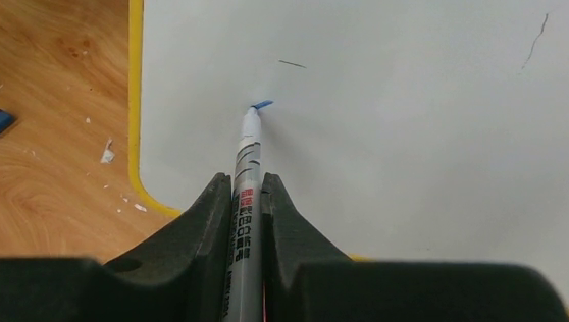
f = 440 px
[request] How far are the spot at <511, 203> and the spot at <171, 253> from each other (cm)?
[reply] Approximately 17.7 cm
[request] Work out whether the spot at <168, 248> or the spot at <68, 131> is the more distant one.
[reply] The spot at <68, 131>
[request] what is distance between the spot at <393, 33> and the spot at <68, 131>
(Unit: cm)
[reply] Approximately 21.9 cm
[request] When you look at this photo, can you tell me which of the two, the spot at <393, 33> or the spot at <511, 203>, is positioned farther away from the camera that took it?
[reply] The spot at <511, 203>
